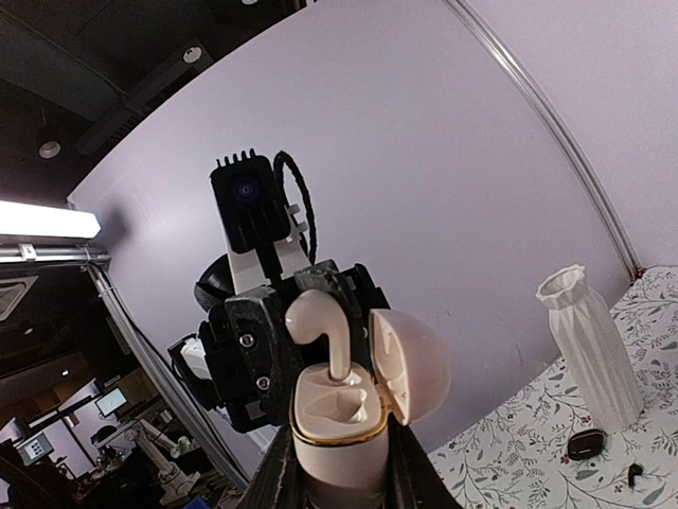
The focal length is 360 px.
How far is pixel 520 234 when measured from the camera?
27.12 inches

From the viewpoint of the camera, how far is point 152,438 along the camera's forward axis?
1101 mm

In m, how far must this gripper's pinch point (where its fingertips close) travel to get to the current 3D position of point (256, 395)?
0.096

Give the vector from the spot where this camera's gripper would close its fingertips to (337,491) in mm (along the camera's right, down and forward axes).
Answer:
(-2, -4, -30)

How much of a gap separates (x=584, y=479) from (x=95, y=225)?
96.2 cm

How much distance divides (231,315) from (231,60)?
0.733m

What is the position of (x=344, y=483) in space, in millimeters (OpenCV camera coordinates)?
(1, 47, 64)

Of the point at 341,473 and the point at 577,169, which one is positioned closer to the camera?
the point at 341,473

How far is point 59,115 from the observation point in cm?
195.9

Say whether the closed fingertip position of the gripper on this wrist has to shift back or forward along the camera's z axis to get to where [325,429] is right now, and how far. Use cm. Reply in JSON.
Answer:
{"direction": "back", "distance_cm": 2.4}

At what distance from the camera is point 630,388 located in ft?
1.114

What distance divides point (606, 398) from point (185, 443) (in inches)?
50.68

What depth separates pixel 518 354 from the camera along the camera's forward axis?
0.689 m

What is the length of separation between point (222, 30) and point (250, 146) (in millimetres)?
2510

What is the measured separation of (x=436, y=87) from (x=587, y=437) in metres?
0.694

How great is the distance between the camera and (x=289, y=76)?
2.299ft

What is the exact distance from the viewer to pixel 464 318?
693 mm

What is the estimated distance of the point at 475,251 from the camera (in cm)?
69.2

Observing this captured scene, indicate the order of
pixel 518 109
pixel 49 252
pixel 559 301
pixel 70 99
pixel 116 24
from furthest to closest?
pixel 70 99
pixel 116 24
pixel 518 109
pixel 49 252
pixel 559 301

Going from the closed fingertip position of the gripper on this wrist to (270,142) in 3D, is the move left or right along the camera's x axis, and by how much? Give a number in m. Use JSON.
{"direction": "left", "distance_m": 0.143}

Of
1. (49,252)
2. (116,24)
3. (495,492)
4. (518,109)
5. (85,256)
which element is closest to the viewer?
(495,492)

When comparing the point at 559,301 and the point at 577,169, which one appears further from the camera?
the point at 577,169

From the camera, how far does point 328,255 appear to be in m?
0.700

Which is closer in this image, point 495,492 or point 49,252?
point 495,492

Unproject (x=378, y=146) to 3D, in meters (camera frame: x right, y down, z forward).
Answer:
(0.077, -0.211, 0.697)

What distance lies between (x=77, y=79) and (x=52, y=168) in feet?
2.639

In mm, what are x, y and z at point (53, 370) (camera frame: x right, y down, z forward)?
(-3831, 1568, 3601)
